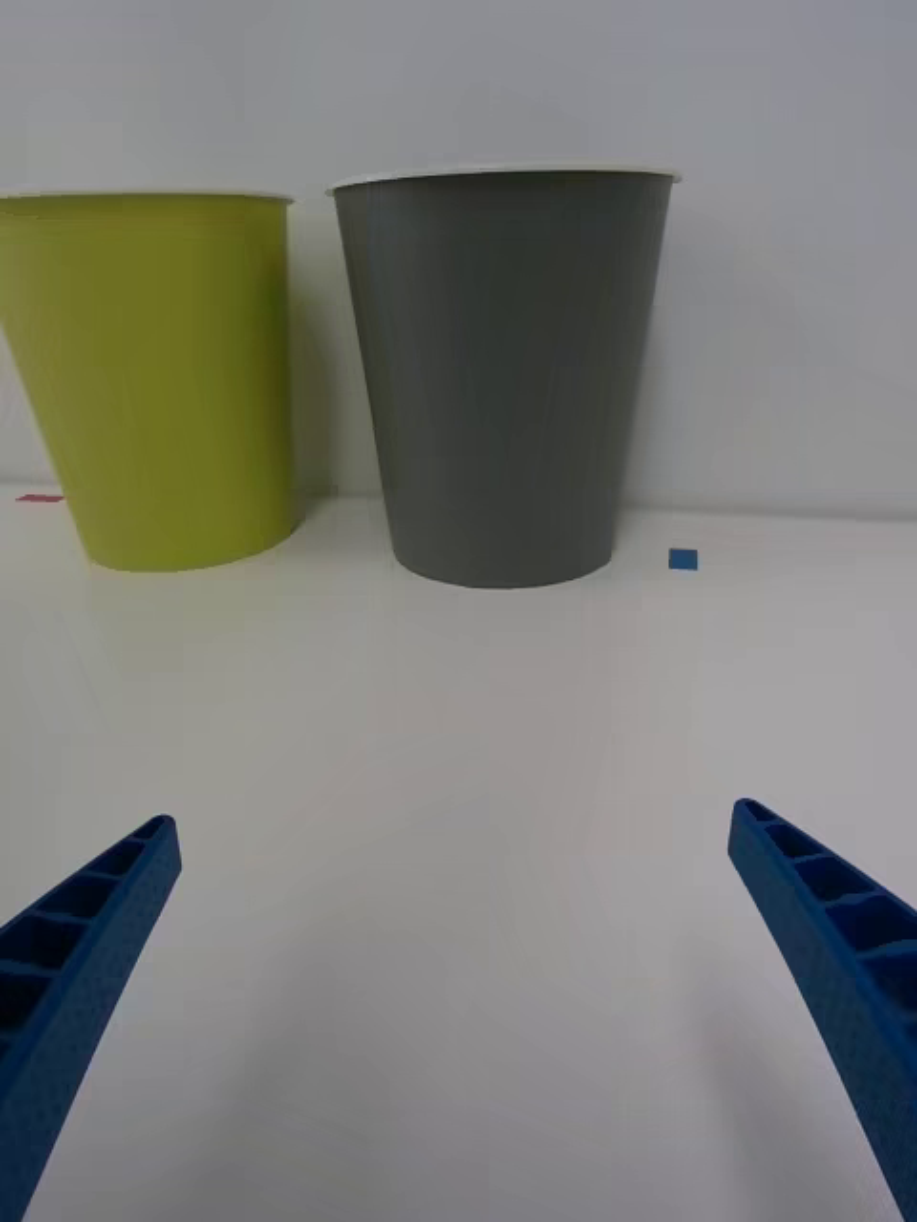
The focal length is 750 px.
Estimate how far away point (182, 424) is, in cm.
46.8
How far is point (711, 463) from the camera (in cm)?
57.5
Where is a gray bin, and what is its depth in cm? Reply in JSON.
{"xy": [501, 375], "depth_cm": 40.3}
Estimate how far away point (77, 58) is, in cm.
54.4
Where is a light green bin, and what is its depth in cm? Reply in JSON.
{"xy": [161, 382], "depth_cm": 45.3}
